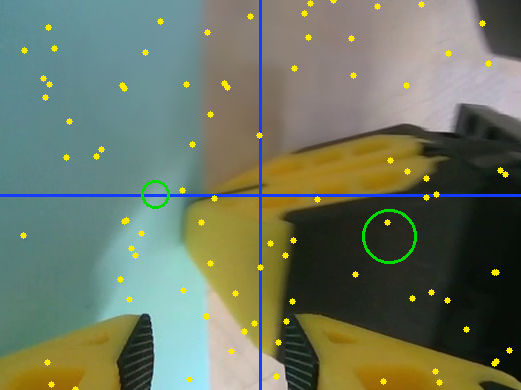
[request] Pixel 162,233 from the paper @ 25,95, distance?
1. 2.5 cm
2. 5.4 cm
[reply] 2. 5.4 cm
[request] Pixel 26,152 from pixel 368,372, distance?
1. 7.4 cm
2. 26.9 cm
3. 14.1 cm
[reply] 1. 7.4 cm
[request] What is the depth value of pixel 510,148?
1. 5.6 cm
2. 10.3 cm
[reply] 2. 10.3 cm
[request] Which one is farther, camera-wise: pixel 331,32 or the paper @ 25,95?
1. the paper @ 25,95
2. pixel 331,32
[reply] 2. pixel 331,32
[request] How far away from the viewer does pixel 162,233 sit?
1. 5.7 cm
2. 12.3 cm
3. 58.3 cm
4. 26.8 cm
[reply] 2. 12.3 cm
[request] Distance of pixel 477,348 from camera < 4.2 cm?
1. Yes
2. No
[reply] 2. No
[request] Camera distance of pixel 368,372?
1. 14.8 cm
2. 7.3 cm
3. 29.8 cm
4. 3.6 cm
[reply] 2. 7.3 cm
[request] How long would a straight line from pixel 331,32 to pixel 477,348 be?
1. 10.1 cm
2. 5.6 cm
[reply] 1. 10.1 cm
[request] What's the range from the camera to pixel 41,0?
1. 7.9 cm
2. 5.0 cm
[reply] 1. 7.9 cm
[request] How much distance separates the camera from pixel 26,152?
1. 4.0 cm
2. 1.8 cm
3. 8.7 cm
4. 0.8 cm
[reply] 3. 8.7 cm
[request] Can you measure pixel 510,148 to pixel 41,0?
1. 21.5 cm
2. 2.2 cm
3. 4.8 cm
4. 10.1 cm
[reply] 4. 10.1 cm
